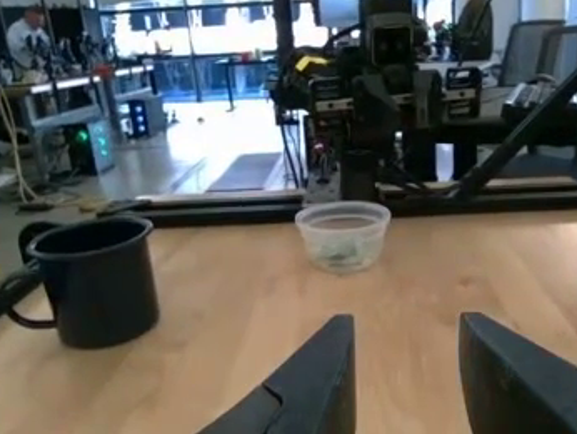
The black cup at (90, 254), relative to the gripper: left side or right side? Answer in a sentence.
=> To reach the black cup at (90, 254), the hand has to go left.
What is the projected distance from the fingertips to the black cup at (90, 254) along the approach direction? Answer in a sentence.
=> The gripper's remaining advance to be level with the black cup at (90, 254) is 30.5 centimetres.
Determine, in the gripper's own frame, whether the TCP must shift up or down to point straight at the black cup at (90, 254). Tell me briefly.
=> It's down in the gripper's frame.
